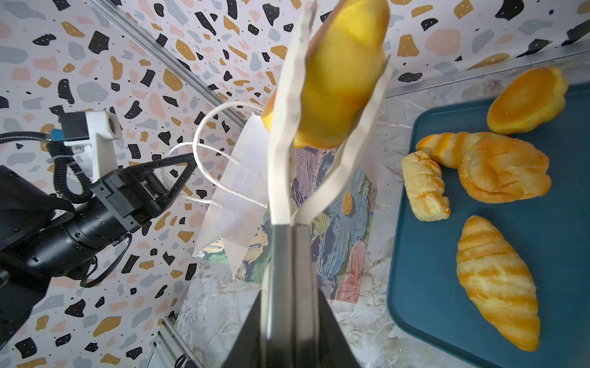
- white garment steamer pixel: Not visible
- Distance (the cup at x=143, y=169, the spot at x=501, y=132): Not in this picture
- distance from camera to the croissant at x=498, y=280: 0.240 meters
